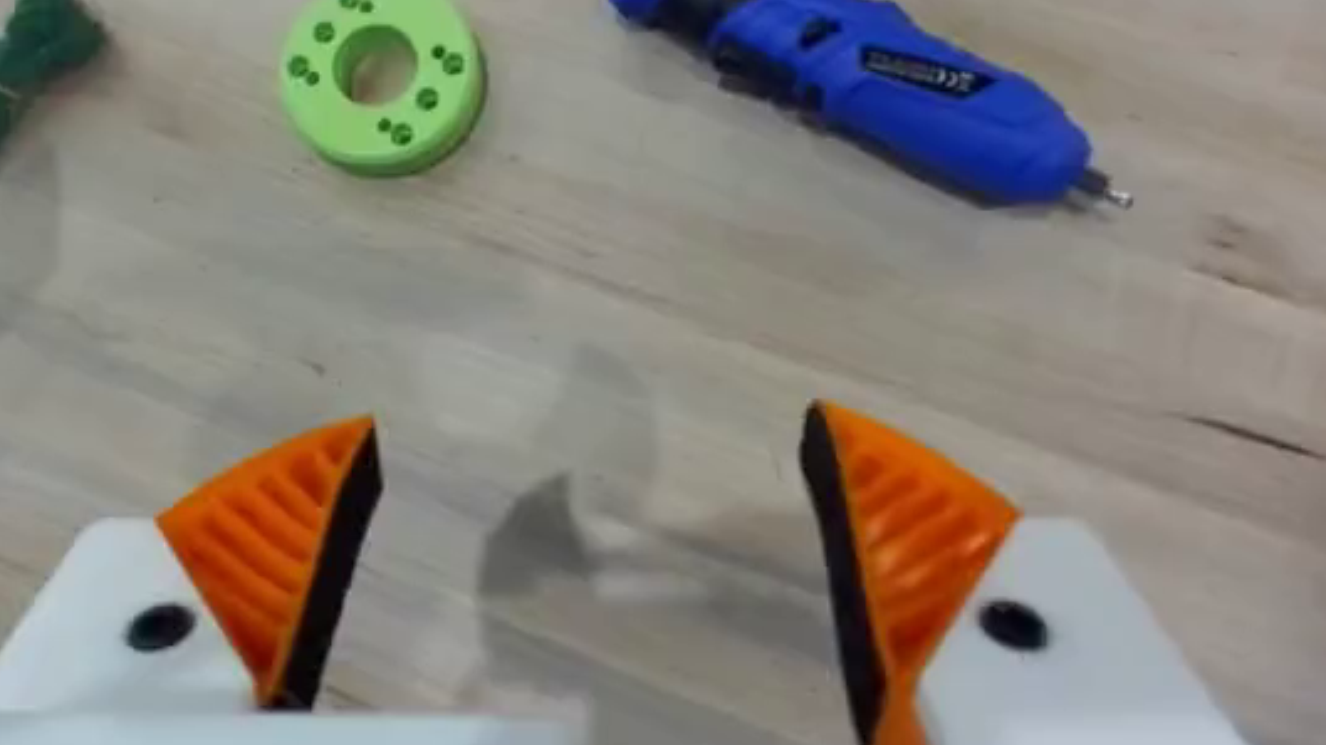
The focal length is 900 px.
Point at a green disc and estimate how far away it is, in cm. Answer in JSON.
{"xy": [387, 139], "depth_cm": 39.5}
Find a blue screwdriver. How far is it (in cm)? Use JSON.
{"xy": [815, 48], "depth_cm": 36.7}
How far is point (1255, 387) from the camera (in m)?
0.370
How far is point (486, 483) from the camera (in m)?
0.391
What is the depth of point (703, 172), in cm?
40.1
